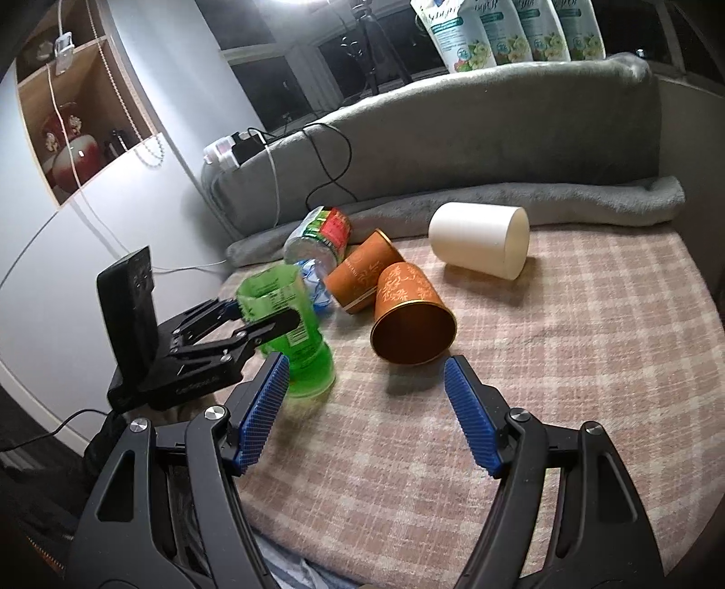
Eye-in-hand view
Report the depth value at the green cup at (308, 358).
23.4 cm.
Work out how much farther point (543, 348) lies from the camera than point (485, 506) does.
6.7 cm.
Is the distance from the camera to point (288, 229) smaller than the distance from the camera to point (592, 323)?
No.
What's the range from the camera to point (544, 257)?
26.5 cm.
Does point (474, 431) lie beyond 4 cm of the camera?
Yes.
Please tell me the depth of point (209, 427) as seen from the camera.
6.6 cm.
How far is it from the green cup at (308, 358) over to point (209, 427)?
16.9 cm.
